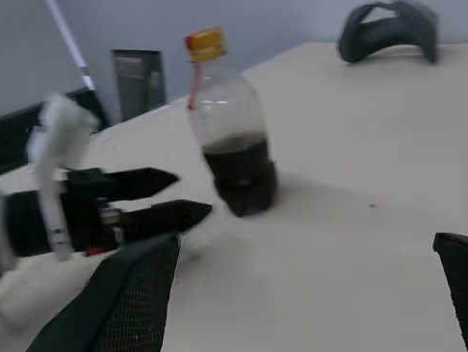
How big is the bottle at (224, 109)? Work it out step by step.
True size ~ 15.6 cm
Opposite edges: (198, 31), (258, 212)
Apparent size = sqrt((258 - 198)**2 + (212 - 31)**2) = 191 px
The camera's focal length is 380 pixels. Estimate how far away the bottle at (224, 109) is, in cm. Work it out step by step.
Distance from the camera = focal length * true size / apparent size = 380 * 15.6 / 191 = 31.0 cm
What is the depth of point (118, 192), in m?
0.313
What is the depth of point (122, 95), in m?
0.867
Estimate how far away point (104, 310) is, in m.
0.063
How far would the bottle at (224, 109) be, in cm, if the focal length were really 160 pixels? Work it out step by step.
Distance from the camera = focal length * true size / apparent size = 160 * 15.6 / 191 = 13.1 cm
